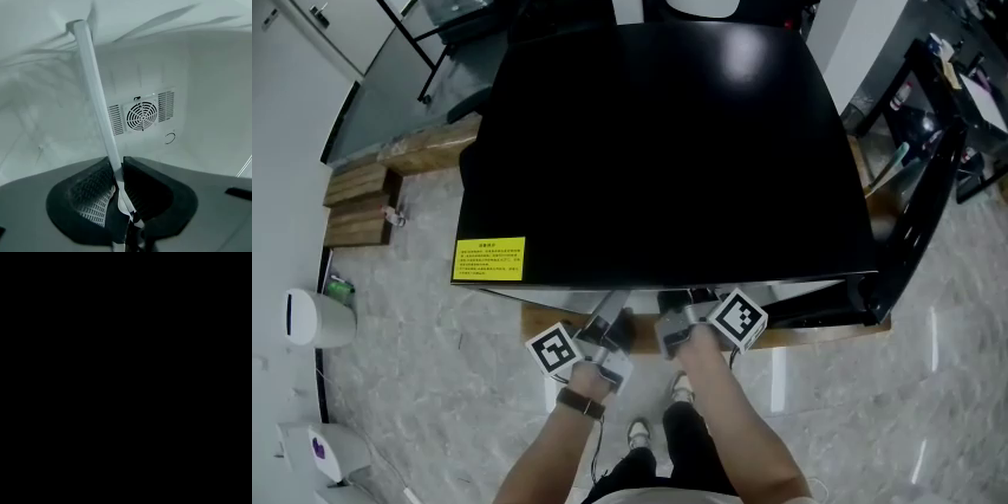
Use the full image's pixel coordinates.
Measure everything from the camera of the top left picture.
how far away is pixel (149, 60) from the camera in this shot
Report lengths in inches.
8.2 inches

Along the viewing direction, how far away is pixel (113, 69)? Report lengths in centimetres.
20.3 centimetres

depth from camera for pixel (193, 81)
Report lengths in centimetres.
25.2 centimetres

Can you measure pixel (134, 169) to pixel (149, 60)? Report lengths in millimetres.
206 millimetres

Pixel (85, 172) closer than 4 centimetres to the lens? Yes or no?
no

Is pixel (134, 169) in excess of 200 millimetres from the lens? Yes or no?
no

